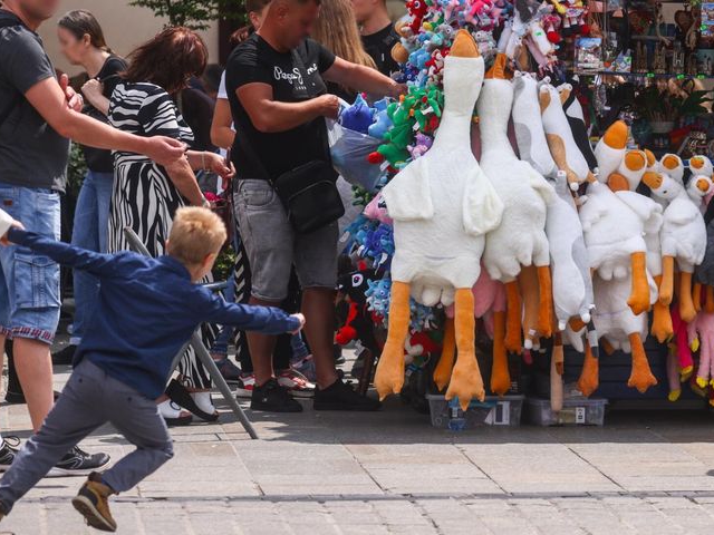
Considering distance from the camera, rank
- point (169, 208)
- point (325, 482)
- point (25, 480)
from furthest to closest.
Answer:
point (169, 208), point (325, 482), point (25, 480)

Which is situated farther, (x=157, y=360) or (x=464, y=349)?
(x=464, y=349)

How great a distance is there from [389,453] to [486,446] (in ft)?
1.58

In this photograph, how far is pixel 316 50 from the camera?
14286mm

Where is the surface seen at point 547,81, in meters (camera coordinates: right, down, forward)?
(0.79, -0.77, 13.06)

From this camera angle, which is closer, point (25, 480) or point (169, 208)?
point (25, 480)

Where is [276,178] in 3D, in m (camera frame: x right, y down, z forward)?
(-0.36, -0.39, 13.93)

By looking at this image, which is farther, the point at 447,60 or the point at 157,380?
the point at 447,60

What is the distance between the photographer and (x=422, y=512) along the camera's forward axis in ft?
34.0

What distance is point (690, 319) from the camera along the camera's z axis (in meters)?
13.2

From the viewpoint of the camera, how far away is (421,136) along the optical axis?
13.1m

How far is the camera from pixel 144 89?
43.3 feet

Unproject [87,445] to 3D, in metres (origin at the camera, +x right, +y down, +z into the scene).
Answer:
(-1.08, 0.72, 12.61)

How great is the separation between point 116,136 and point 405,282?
220 centimetres

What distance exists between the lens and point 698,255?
13.0 metres

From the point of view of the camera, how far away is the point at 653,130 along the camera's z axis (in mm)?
13993

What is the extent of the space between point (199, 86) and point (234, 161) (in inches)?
177

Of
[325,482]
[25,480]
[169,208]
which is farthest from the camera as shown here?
[169,208]

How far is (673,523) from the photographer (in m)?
10.1

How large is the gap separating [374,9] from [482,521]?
670cm

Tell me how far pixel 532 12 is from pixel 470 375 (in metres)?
1.54

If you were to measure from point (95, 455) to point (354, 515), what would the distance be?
5.13 ft

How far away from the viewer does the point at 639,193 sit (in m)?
13.3
